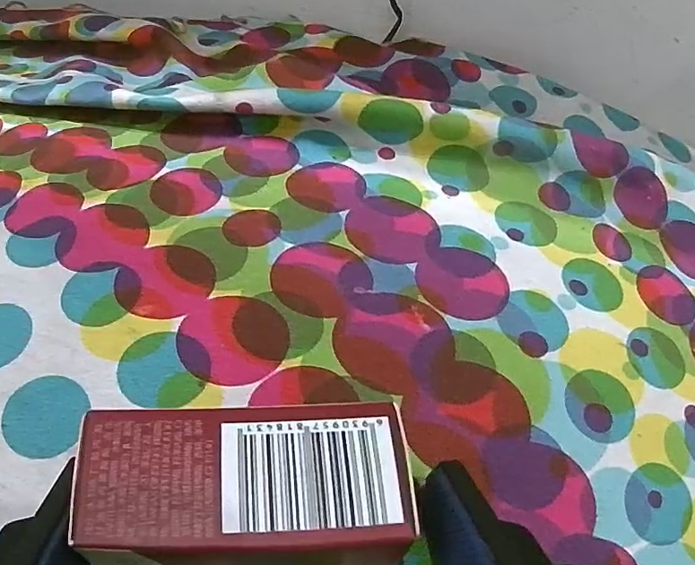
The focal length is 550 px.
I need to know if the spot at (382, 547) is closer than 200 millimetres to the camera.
Yes
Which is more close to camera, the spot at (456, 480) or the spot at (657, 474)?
The spot at (456, 480)
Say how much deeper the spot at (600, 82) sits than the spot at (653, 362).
109 millimetres
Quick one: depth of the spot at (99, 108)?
218 millimetres
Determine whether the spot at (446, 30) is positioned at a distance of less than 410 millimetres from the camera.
Yes
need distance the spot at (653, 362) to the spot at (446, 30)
201 millimetres
